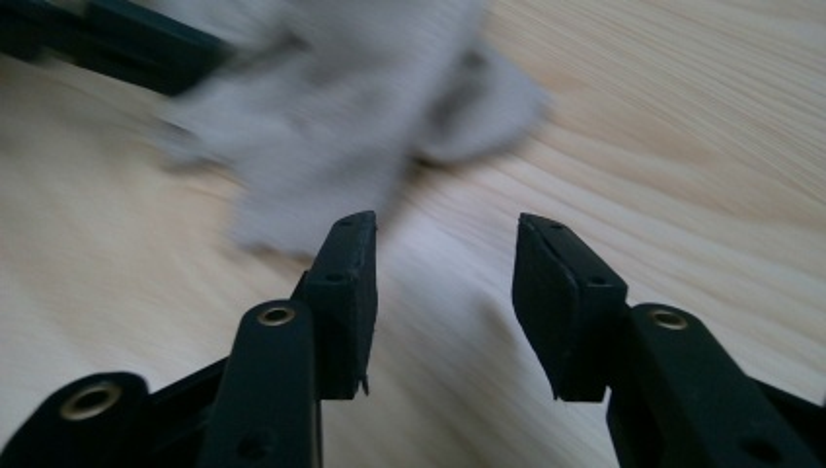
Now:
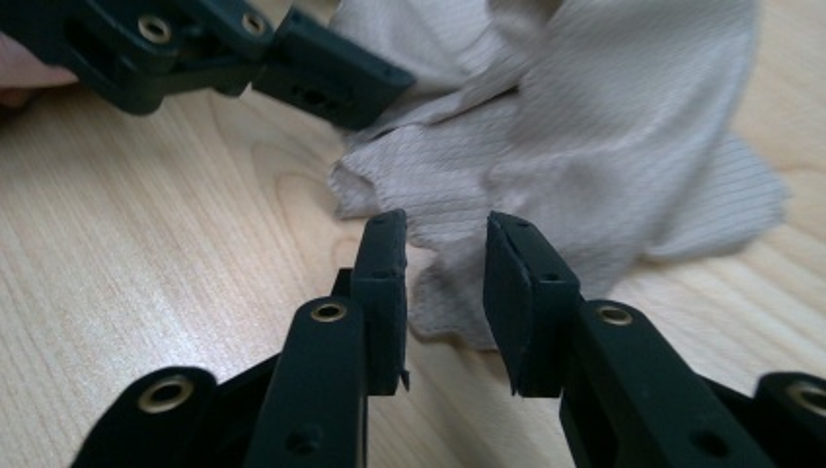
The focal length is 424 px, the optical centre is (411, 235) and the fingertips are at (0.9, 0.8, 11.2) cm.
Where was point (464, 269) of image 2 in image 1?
[277, 191]
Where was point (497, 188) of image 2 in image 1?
[307, 126]
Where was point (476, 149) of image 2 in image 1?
[284, 95]
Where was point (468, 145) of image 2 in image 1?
[277, 93]
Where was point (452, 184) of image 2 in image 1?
[268, 128]
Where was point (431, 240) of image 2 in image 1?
[247, 174]
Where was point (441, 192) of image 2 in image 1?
[259, 136]
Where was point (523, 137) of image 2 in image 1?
[321, 79]
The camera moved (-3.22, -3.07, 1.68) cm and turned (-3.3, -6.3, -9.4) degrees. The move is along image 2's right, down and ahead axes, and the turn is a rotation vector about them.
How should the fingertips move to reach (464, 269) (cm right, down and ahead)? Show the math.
Match in image 1: (277, 191)
Lens distortion: small
Without the rotation = (277, 191) rotated by (3.3, 6.3, 9.4) degrees = (336, 151)
Disparity in x = 336 - 464 = -128 px
Pixels from centre = 336 - 411 = -75 px
Depth = (focal length * move right - pixels from centre * move ahead) / disparity = (424 * (-3.22) - (-75) * 1.68) / (-128) = (-1365.28 - (-126)) / (-128) = -1239.28 / (-128) = 9.7 cm
Right of the camera = (x - centre x) * depth / focal length = (464 - 411) * 9.7 / 424 = 1.2 cm
Down from the camera = (y - centre y) * depth / focal length = (269 - 235) * 9.7 / 424 = 0.8 cm
From the fingertips = (right, down, depth) - fingertips = (1.2, 0.8, 9.7) - (0.9, 0.8, 11.2) = (0.3, 0.0, -1.5) cm
Is that point where the fingertips would close? yes
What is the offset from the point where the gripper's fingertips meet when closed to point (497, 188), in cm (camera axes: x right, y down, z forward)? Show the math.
Match in image 1: (307, 126)
Lens distortion: small
Without the rotation = (307, 126) rotated by (3.3, 6.3, 9.4) degrees = (375, 90)
Disparity in x = 375 - 497 = -122 px
Pixels from centre = 375 - 411 = -36 px
Depth = (focal length * move right - pixels from centre * move ahead) / disparity = (424 * (-3.22) - (-36) * 1.68) / (-122) = (-1365.28 - (-60.48)) / (-122) = -1304.8 / (-122) = 10.7 cm
Right of the camera = (x - centre x) * depth / focal length = (497 - 411) * 10.7 / 424 = 2.2 cm
Down from the camera = (y - centre y) * depth / focal length = (188 - 235) * 10.7 / 424 = -1.2 cm
From the fingertips = (right, down, depth) - fingertips = (2.2, -1.2, 10.7) - (0.9, 0.8, 11.2) = (1.3, -2.0, -0.5) cm
Is that point where the fingertips would close? no
